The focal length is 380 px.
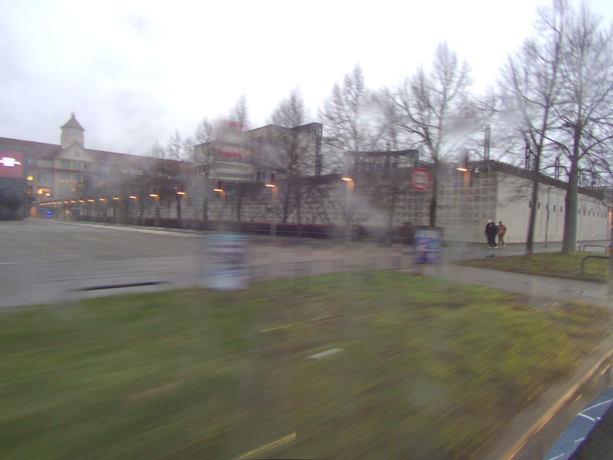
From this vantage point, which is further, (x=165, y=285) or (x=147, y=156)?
(x=147, y=156)

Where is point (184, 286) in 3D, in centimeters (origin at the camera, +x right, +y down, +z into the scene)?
(-232, 103, 709)

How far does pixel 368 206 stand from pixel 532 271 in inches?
1059

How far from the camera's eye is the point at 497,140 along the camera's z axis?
17.2 metres

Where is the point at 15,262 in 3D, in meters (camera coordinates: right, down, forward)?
(-7.59, 0.80, 9.51)

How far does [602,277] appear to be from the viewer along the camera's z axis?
36.0 feet

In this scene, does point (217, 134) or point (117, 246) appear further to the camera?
point (117, 246)

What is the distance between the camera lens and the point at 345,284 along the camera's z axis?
8122 mm

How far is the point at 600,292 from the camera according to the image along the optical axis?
8.94 meters

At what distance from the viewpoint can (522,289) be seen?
8.89m

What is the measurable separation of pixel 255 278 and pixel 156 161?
46.7m

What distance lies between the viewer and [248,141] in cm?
612

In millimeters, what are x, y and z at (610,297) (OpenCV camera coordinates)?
(6504, 1389, 8566)

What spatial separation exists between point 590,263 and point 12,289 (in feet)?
57.0

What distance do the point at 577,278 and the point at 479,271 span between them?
2.53 meters

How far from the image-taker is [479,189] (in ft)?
101

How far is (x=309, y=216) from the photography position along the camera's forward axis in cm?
4510

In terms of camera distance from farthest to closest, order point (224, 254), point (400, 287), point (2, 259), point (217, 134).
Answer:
point (224, 254) > point (2, 259) > point (400, 287) > point (217, 134)

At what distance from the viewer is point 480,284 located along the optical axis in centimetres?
901

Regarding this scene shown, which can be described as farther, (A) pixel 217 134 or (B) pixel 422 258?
(B) pixel 422 258

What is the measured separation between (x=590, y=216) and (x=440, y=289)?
5204 centimetres

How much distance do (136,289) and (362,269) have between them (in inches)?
219

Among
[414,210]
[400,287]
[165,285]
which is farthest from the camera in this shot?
[414,210]
